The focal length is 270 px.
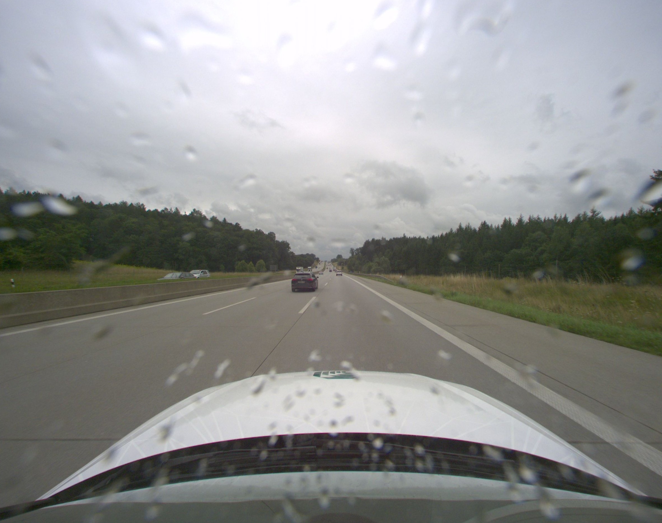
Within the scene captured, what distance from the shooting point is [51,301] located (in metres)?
9.31

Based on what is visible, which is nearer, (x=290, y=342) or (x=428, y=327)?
(x=290, y=342)

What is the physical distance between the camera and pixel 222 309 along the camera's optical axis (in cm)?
1107

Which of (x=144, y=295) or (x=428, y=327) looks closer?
(x=428, y=327)

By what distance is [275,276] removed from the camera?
42.6 m

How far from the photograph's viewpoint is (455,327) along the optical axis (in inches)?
274

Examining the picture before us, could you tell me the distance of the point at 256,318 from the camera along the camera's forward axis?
29.0 feet

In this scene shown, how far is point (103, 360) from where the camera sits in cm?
469

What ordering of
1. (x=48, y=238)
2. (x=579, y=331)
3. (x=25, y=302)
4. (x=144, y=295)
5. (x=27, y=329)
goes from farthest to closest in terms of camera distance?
(x=48, y=238) → (x=144, y=295) → (x=25, y=302) → (x=27, y=329) → (x=579, y=331)

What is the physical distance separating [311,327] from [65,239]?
5421 centimetres

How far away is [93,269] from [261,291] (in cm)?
4941

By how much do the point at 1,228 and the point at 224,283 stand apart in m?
33.4

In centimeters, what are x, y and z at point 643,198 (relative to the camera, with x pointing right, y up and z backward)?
(4077, 817, -3540)

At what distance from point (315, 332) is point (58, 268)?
179 ft

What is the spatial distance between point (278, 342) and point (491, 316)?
6.65 meters

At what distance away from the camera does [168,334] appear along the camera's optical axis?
21.5 ft

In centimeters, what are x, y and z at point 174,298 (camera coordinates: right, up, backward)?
(-930, -216, -1612)

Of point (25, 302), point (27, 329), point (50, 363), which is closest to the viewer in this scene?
point (50, 363)

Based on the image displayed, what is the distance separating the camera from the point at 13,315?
8.19 m

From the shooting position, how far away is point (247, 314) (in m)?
9.49

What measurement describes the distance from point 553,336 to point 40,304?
14.8 metres

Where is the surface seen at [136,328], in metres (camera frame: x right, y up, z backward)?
(-5.33, -1.82, -7.38)

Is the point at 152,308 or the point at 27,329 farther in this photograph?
the point at 152,308
